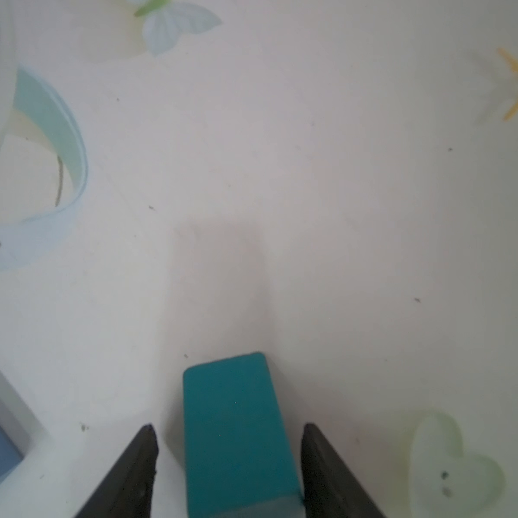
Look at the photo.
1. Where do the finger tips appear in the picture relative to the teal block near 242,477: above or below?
In the picture, the finger tips are above the teal block near 242,477.
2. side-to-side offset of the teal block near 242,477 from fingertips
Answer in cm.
Roughly 0.3cm to the right for the teal block near 242,477.
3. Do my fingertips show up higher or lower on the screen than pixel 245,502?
In the shot, the fingertips appear higher than pixel 245,502.
